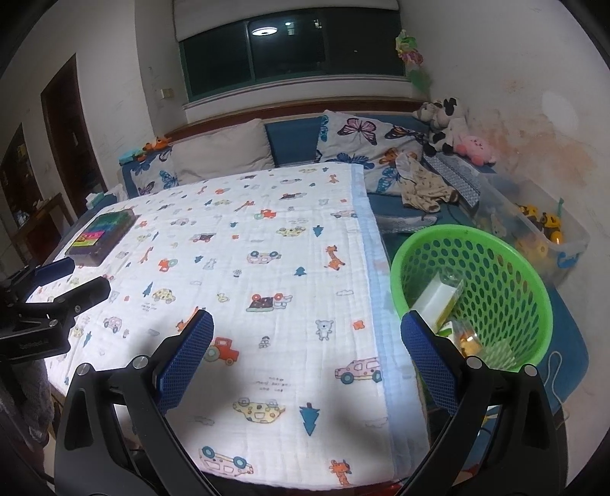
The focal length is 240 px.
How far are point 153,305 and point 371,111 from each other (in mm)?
1599

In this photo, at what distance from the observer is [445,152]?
1.025 meters

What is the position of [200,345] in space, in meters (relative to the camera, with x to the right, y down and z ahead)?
(-0.048, 0.045, 0.092)

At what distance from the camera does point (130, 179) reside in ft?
4.421

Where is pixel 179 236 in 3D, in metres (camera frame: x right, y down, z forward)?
(-0.264, -0.020, 0.438)

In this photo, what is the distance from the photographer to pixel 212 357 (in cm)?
22.8

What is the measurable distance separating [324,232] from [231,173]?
3.288 ft

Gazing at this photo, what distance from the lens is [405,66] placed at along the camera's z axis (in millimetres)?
1527

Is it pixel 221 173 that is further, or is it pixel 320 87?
pixel 320 87

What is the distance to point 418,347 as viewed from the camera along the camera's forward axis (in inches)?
3.38

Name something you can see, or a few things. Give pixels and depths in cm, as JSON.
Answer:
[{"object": "green perforated basket", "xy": [496, 263], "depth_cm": 31.4}, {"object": "white carton", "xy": [437, 298], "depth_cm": 35.3}]

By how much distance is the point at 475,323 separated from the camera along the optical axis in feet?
1.205

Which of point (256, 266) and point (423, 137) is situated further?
point (423, 137)

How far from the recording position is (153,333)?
25.5 cm

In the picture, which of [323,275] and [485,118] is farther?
[485,118]

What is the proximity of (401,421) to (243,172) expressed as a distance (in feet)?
4.177

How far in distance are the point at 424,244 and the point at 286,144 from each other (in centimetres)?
114.8

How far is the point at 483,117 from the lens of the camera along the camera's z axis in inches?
32.09
